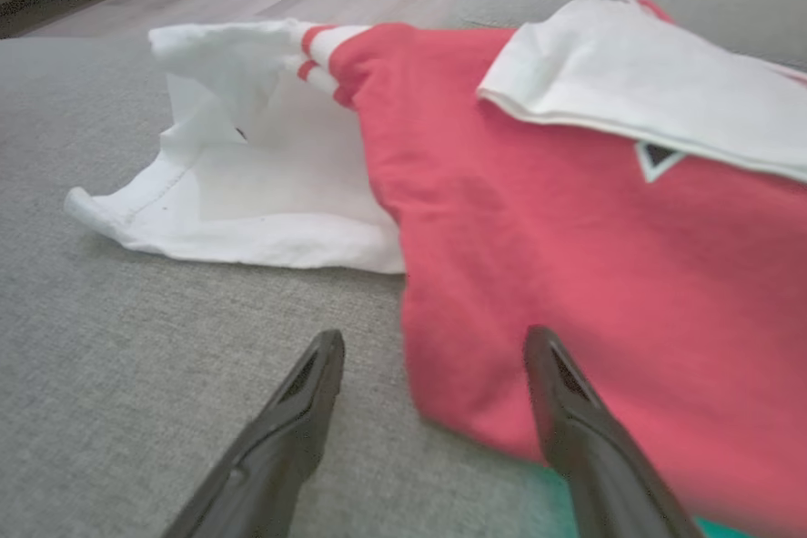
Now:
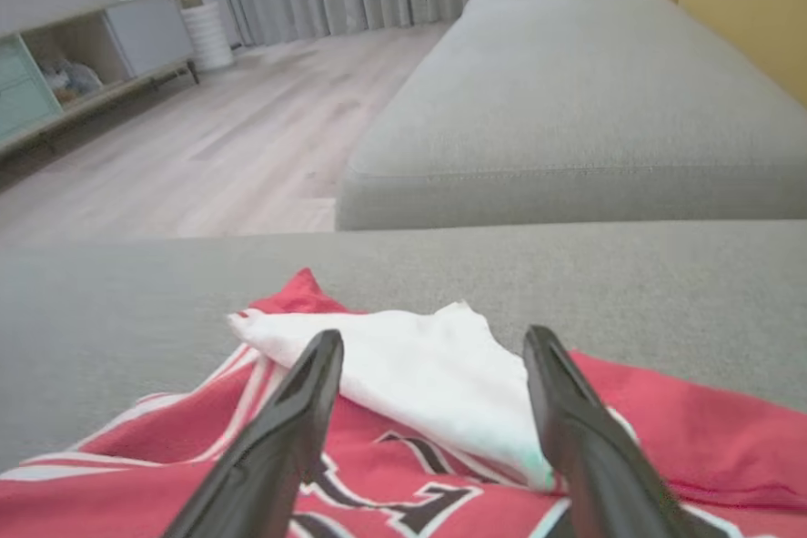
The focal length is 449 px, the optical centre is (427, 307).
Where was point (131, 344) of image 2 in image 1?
hidden
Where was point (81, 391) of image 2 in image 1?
[136, 160]
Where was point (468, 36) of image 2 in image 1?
out of view
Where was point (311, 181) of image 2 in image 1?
hidden
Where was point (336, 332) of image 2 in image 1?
on the gripper
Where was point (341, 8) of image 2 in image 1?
out of view
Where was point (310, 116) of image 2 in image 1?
out of view
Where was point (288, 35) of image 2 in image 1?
out of view
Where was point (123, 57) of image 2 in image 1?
out of view
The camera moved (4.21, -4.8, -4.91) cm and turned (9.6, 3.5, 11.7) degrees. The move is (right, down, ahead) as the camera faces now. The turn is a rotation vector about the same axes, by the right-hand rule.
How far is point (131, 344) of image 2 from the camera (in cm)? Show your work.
Match in image 1: hidden, so can't triangulate
Depth by eye ~ 25.9 cm
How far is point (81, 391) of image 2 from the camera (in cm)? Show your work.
Match in image 1: (136, 160)
Lens distortion: small
With the camera's turn undone = (136, 160) rotated by (-9.6, -3.5, -11.7) degrees = (88, 299)
Parallax in y = 299 - 391 = -92 px
Pixels from centre = 299 - 307 = -8 px
Depth = (focal length * move down - pixels from centre * move ahead) / parallax = (449 * (-4.8) - (-8) * (-4.91)) / (-92) = (-2155.2 - 39.28) / (-92) = -2194.48 / (-92) = 23.9 cm
